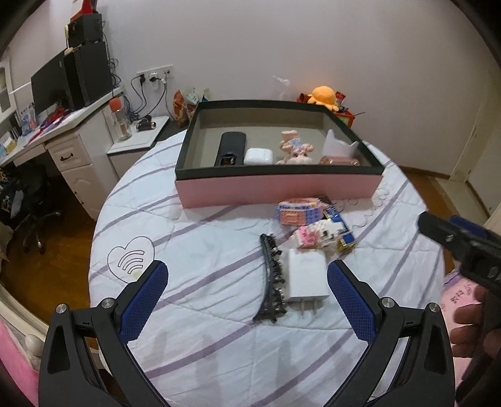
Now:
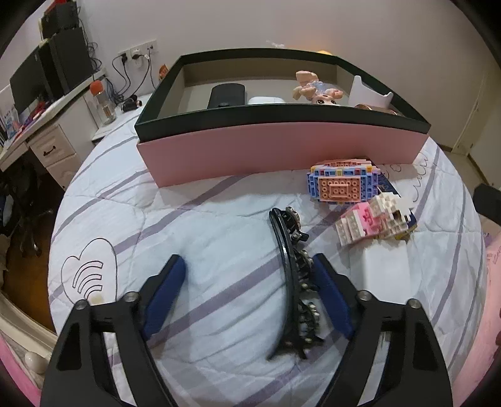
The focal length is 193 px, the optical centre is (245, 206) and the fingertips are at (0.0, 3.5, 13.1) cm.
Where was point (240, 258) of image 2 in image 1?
[232, 252]
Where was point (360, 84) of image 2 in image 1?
[331, 137]
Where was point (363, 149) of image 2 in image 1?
[324, 189]
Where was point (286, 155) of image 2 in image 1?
[266, 194]
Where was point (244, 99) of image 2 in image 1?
[244, 148]
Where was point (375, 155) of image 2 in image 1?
[334, 193]
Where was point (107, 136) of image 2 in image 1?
[139, 162]
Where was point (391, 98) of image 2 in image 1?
[357, 146]
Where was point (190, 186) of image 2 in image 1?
[205, 209]
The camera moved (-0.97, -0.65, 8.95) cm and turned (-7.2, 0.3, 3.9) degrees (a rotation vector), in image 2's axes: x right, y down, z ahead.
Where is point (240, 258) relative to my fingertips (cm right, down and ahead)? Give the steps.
Match in image 1: (232, 252)
Lens distortion: small
Without the rotation = (232, 252) rotated by (7.2, -0.3, -3.9) degrees = (234, 228)
Parallax in y = 228 - 258 = -30 px
Pixels from centre = 228 - 206 = 22 px
Depth = (focal length · move down - pixels from centre · move ahead) / parallax = (193 · (-0.65) - 22 · 8.95) / (-30) = (-125.45 - 196.9) / (-30) = -322.35 / (-30) = 10.7 cm
Right of the camera = (x - centre x) · depth / focal length = (240 - 245) · 10.7 / 193 = -0.3 cm
Down from the camera = (y - centre y) · depth / focal length = (258 - 206) · 10.7 / 193 = 2.9 cm
From the fingertips = (right, down, depth) - fingertips = (-0.3, 2.9, 10.7) - (0.0, 3.5, 13.1) = (-0.3, -0.6, -2.4) cm
If I closed now, would that point be between the fingertips? maybe
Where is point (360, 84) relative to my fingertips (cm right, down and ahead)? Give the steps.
Match in image 1: (331, 137)
Lens distortion: too large to triangulate
Depth ≈ 16.4 cm
Right of the camera ≈ 13.6 cm
Down from the camera ≈ -14.4 cm
From the fingertips = (right, down, depth) - fingertips = (13.6, -14.4, 16.4) - (0.0, 3.5, 13.1) = (13.6, -17.9, 3.3) cm
If I closed now, would that point be between the fingertips? no
